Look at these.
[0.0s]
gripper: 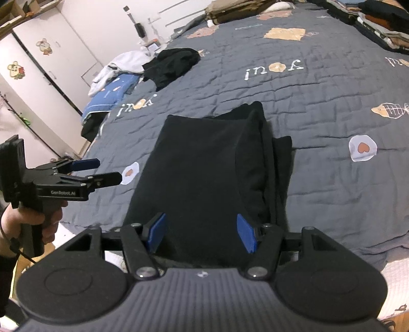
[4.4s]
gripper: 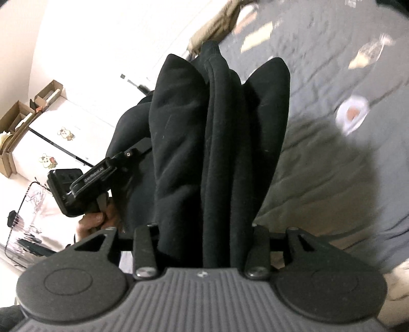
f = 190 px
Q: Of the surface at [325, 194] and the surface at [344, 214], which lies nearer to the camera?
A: The surface at [344, 214].
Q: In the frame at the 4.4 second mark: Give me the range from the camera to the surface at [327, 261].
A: About 5.4 cm.
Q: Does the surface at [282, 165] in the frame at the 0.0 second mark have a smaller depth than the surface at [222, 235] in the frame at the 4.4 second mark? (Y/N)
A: N.
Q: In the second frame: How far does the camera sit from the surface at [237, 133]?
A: About 9.4 cm.
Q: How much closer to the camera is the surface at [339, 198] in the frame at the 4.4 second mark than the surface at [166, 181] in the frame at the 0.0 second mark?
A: 17.4 cm.
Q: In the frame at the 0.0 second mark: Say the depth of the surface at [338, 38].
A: About 48.6 cm.
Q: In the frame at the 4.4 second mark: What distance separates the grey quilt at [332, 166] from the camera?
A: About 20.1 cm.
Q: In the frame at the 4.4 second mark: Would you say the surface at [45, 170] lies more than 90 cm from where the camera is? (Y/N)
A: Y.
